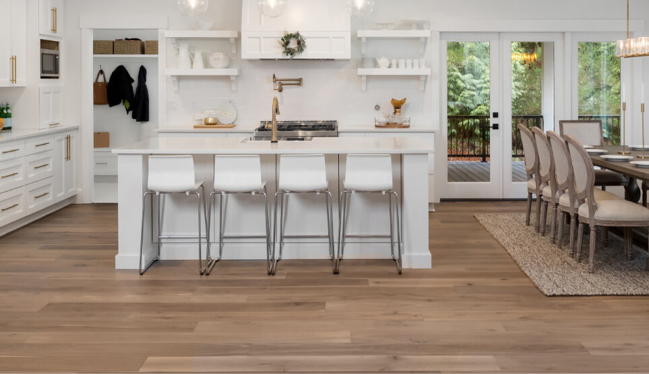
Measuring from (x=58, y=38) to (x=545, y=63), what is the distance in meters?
5.42

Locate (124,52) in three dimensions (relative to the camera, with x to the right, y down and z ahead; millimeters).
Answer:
(-2651, -1789, 8797)

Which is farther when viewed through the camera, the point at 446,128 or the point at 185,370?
the point at 446,128

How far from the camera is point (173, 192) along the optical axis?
4547 millimetres

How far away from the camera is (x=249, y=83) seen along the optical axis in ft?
24.6

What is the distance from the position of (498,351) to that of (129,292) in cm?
226

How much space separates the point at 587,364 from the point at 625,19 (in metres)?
5.71

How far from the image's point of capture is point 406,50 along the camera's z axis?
7469 mm

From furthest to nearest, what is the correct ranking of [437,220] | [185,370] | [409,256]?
[437,220] → [409,256] → [185,370]

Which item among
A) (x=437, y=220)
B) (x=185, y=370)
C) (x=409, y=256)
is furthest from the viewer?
(x=437, y=220)

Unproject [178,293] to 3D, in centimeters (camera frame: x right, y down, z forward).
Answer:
(-90, 66, 409)

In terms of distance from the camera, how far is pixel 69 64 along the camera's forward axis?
737cm

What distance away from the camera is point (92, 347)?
3.20 metres

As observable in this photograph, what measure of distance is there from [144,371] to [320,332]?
2.97 ft

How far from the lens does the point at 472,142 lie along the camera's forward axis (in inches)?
301

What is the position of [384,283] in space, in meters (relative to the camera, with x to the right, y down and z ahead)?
(0.39, 0.63, 4.31)

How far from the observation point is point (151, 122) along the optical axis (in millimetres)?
9297

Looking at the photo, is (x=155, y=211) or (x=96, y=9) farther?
(x=96, y=9)

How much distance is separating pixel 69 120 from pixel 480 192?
15.6 feet

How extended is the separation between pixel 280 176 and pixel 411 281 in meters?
1.13

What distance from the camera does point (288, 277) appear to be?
4.46 meters

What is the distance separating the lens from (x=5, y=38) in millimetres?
6297

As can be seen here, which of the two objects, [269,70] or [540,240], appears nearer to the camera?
[540,240]
